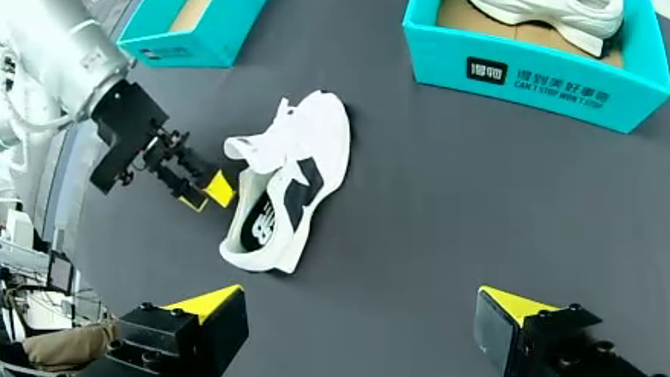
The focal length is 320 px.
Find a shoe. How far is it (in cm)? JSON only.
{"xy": [286, 182], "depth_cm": 42.4}
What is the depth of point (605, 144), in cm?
39.0
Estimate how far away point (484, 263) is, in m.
0.404
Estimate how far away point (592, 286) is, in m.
0.350
